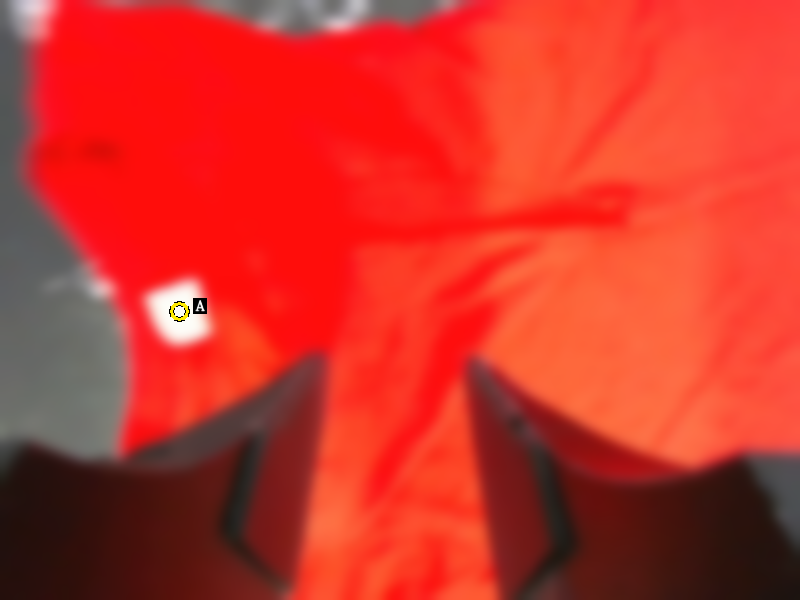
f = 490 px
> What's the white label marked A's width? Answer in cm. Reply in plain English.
The white label marked A is approximately 2.4 cm in width.
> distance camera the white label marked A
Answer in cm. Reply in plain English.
The depth of the white label marked A is 22.0 cm.
